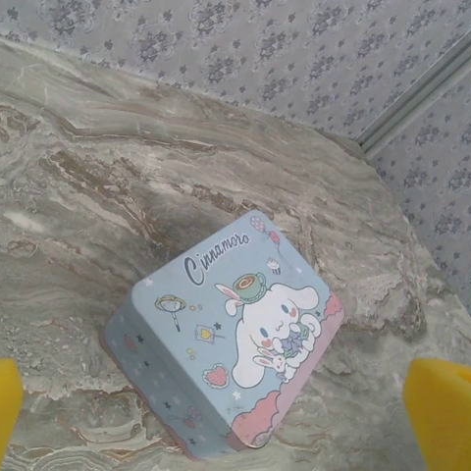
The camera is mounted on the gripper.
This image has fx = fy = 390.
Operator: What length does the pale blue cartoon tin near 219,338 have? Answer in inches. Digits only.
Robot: 7.1
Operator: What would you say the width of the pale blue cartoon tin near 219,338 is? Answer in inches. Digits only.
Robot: 5.0
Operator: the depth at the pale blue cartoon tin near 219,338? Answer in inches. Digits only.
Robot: 10.3
